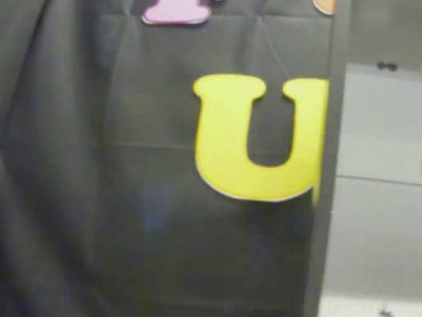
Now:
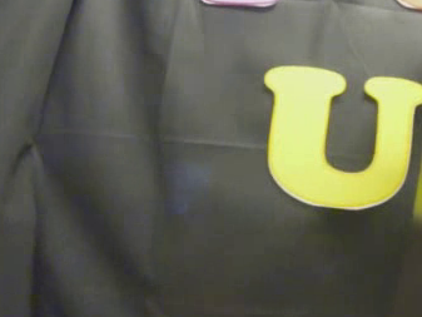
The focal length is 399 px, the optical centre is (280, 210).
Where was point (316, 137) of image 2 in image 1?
[238, 136]
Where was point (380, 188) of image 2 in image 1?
[296, 181]
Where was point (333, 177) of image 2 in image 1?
[254, 172]
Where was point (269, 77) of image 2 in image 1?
[198, 85]
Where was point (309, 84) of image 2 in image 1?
[233, 89]
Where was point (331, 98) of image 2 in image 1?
[252, 100]
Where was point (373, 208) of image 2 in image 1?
[291, 199]
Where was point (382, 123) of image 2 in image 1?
[299, 121]
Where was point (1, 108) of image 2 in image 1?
out of view
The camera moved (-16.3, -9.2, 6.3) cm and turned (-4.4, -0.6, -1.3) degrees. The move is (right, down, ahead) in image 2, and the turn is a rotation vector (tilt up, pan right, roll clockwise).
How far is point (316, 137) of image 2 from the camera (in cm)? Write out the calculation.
Same point in image 1: (238, 136)
Lens distortion: too large to triangulate
Depth ~ 83.2 cm
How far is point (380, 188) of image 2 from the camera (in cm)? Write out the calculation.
Same point in image 1: (296, 181)
Lens distortion: too large to triangulate
Depth ~ 82.0 cm
